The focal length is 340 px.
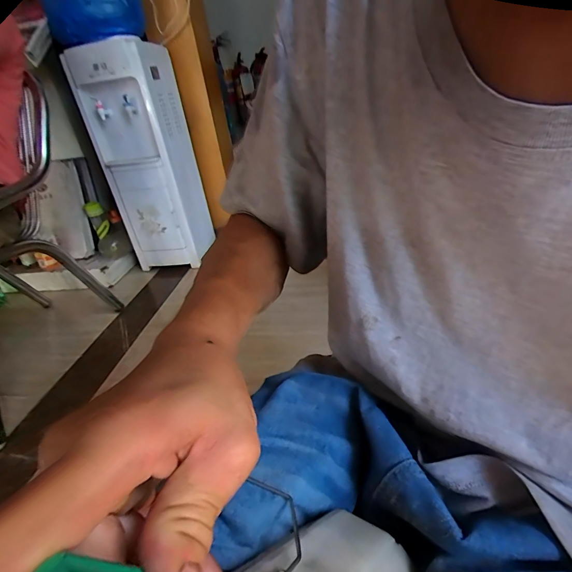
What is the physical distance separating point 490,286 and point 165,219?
4.377 feet

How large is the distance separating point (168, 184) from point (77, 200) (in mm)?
464

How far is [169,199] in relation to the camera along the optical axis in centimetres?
132.1

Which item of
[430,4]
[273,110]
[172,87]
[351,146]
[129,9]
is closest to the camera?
[430,4]

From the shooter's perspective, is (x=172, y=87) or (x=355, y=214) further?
(x=172, y=87)

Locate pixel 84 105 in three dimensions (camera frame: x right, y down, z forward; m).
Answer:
(-0.667, -0.598, 1.112)

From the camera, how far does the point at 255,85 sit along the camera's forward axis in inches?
95.66

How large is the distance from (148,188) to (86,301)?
0.504 metres

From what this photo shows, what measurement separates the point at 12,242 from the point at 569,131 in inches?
42.91

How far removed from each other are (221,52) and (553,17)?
2.637 m

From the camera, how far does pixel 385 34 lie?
194 mm

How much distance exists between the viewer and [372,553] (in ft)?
0.684

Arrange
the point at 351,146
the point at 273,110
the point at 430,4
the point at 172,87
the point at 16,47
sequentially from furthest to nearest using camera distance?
the point at 172,87, the point at 16,47, the point at 273,110, the point at 351,146, the point at 430,4

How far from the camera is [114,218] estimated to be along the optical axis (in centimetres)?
148.8

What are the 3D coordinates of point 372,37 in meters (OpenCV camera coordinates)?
(0.052, -0.149, 0.200)

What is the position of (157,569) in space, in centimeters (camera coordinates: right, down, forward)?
(-4.0, 8.9, 10.5)

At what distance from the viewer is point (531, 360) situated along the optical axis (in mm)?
200

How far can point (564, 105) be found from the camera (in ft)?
0.441

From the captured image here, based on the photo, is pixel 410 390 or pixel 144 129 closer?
pixel 410 390

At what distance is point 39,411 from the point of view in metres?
0.850

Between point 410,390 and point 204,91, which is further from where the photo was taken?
point 204,91

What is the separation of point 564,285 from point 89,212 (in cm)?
160.7

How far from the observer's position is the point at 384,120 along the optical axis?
0.688 ft
